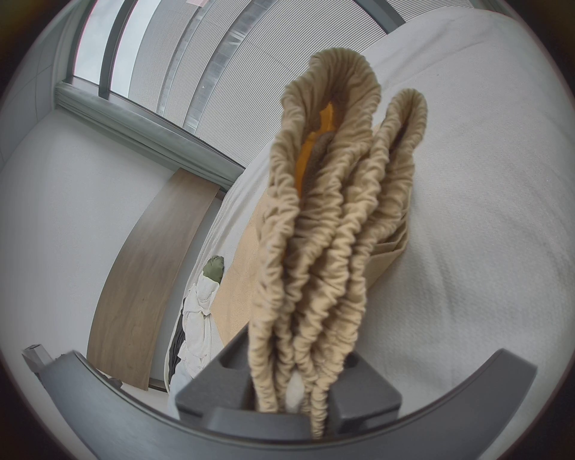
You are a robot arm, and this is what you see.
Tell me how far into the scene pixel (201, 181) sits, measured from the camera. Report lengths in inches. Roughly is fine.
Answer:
The camera is 45 inches from pixel (201, 181).
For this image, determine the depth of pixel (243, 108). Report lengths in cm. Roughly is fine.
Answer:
The depth is 81 centimetres.
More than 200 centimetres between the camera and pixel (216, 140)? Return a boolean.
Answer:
False
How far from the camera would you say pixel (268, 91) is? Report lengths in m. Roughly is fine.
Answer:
Roughly 0.72 metres from the viewpoint.
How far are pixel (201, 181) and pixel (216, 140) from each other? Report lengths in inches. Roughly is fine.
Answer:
Around 14 inches.
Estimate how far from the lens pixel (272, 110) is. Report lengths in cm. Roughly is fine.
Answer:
It's about 80 centimetres away.
